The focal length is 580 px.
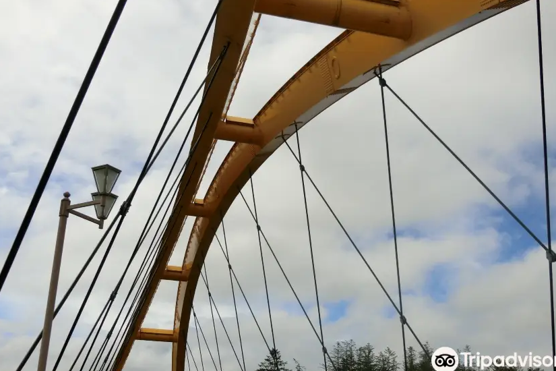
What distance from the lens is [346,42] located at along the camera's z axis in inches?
301

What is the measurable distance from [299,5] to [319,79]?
2086 mm

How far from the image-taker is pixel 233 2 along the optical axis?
18.9ft

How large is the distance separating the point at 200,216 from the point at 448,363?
676 cm

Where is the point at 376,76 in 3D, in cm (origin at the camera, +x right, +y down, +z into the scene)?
(124, -137, 729)

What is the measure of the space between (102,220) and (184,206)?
149 inches

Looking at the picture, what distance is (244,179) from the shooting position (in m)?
11.3

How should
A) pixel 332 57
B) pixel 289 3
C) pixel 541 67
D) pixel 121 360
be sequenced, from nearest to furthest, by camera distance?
pixel 541 67 → pixel 289 3 → pixel 332 57 → pixel 121 360

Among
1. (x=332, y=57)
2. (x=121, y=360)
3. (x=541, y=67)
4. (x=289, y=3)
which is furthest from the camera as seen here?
(x=121, y=360)

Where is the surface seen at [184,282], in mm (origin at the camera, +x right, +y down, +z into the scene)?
(-2973, 3112, 18448)

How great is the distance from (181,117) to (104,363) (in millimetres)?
7343

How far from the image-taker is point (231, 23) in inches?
238

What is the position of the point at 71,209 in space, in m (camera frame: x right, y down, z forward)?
(-2.36, 0.27, 6.59)

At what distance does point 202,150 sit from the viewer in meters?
8.79

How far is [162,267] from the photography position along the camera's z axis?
45.6 feet

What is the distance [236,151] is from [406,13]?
17.3ft

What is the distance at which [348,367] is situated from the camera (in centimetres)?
4567

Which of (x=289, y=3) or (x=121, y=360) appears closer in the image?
(x=289, y=3)

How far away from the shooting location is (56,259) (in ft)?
20.8

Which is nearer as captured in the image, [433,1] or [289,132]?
[433,1]

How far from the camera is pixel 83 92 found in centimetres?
279

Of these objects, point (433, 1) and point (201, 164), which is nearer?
point (433, 1)

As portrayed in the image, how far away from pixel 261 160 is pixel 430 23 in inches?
190
